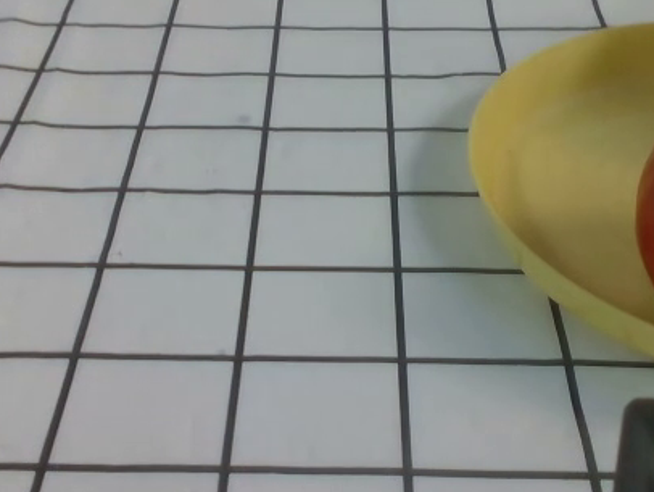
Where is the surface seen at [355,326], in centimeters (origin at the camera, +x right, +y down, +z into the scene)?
(0.9, 2.5, 29.8)

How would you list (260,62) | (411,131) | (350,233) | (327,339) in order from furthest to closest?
1. (260,62)
2. (411,131)
3. (350,233)
4. (327,339)

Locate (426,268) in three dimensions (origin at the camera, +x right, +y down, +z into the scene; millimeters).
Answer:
(32, 7, 317)

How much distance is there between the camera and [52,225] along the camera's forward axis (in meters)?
0.34

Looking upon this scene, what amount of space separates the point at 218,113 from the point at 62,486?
17.9cm

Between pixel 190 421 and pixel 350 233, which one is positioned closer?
pixel 190 421

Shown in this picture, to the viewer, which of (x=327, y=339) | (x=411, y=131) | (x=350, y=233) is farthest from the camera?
(x=411, y=131)

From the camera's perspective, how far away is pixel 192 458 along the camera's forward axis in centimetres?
26.2

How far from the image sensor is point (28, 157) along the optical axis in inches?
14.55

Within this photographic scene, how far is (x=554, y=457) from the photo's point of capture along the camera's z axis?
0.850 ft

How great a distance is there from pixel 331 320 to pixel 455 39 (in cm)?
18.1

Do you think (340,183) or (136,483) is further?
(340,183)

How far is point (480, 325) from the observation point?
297 mm

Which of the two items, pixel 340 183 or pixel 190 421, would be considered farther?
pixel 340 183

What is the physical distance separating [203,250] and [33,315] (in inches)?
2.31

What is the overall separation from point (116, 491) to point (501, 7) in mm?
295

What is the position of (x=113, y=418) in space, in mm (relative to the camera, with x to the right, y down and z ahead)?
(-60, 49, 273)

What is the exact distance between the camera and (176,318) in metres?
0.30

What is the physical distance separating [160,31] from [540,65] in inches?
6.76

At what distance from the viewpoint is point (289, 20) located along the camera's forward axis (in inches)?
17.55

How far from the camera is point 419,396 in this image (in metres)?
0.28

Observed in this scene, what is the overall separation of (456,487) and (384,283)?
0.263 feet

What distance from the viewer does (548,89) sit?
379mm
